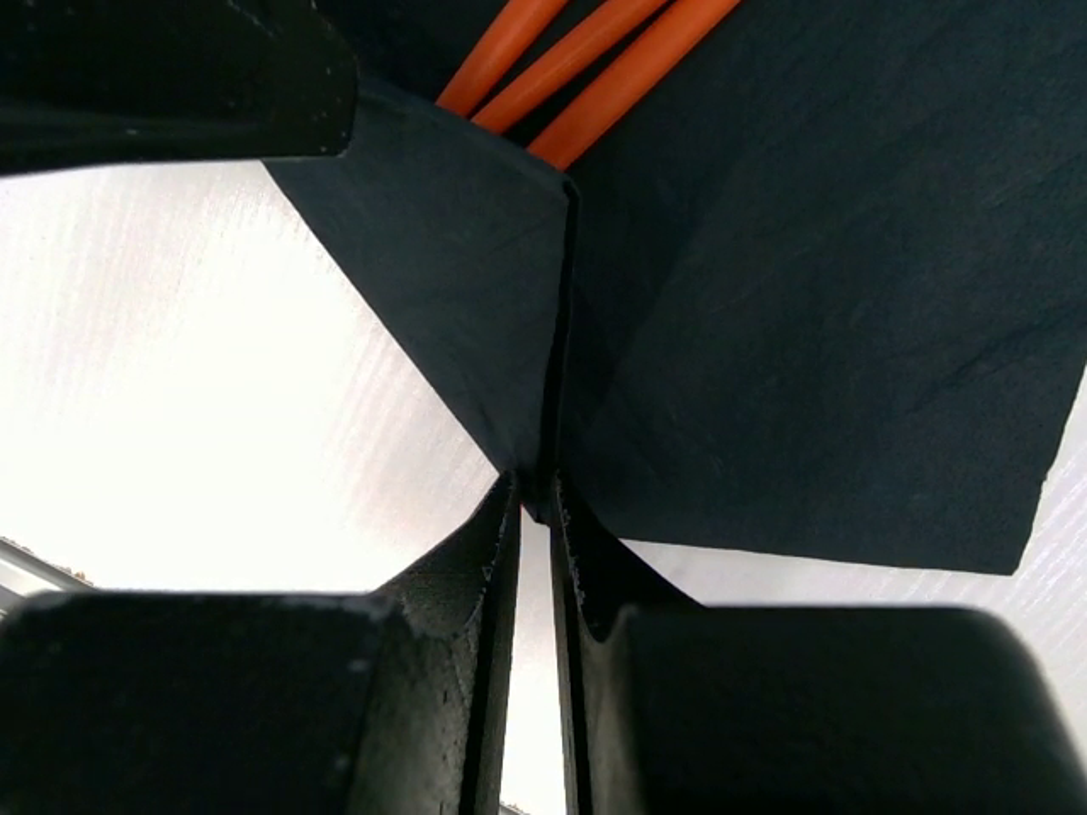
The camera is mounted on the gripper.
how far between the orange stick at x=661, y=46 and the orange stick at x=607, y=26 Straight line: 1.1 cm.
